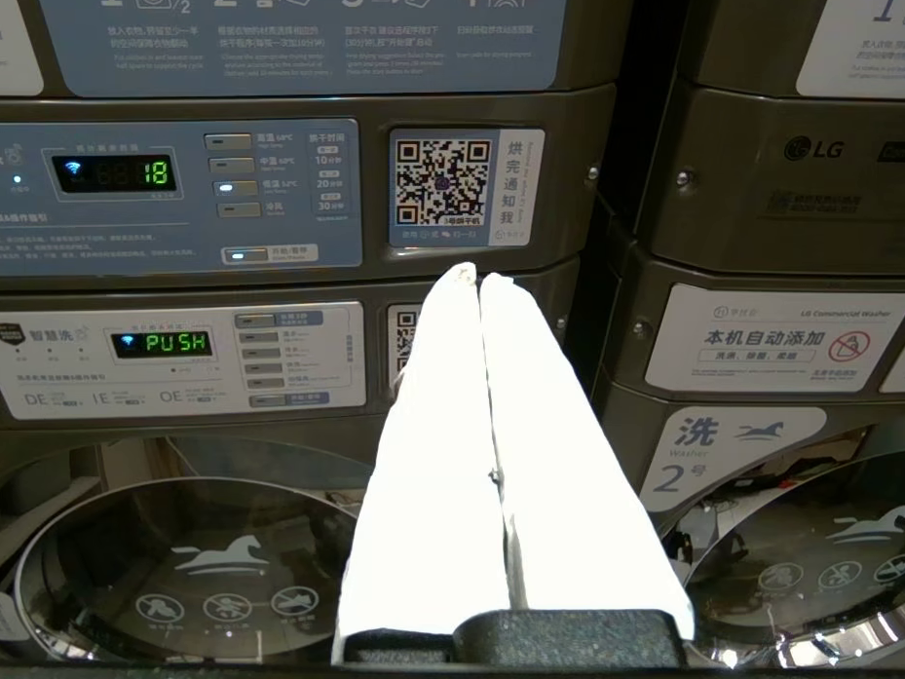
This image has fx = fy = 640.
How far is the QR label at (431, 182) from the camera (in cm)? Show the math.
True size ≈ 6.1 cm
Endpoints: (395, 182), (488, 182)
Size in pixels = 488 − 395 = 93 px
Distance from the camera = focal length × true size ÷ size in pixels = 640 × 6.1 ÷ 93 = 42.0 cm
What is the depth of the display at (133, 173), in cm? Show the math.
True size ≈ 6.9 cm
Endpoints: (57, 174), (174, 173)
Size in pixels = √((174 − 57)² + (174 − 173)²) = 117 px
Distance from the camera = focal length × true size ÷ size in pixels = 640 × 6.9 ÷ 117 = 37.7 cm
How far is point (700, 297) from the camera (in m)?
0.489
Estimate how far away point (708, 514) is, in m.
0.659
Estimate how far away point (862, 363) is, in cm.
53.3
